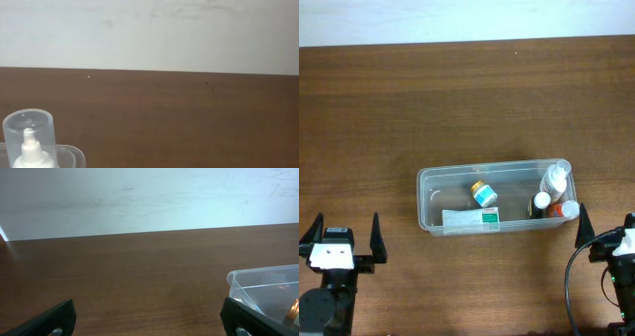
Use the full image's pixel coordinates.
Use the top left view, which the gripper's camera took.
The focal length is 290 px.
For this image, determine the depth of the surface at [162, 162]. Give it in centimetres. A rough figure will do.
36 cm
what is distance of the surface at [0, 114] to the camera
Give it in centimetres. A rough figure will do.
45 cm
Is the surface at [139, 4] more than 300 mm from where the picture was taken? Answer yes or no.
yes
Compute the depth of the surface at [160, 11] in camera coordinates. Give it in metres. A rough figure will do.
0.59 m
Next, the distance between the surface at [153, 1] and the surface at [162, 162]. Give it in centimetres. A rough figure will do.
34 cm
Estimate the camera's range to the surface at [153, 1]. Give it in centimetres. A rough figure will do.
58 cm
